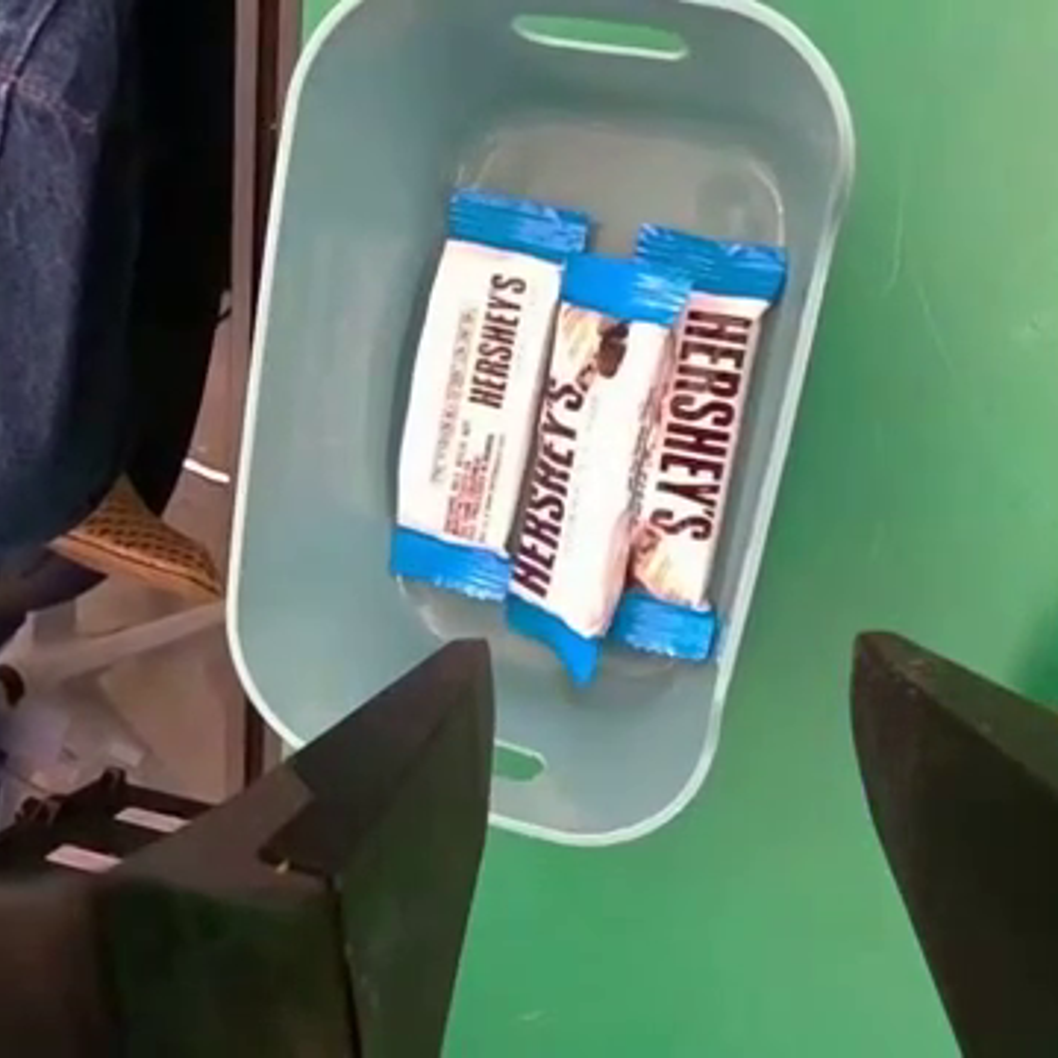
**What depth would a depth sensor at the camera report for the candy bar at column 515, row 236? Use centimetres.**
21.9

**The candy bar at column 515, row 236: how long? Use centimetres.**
9.4

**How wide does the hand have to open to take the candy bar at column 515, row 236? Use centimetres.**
3.1

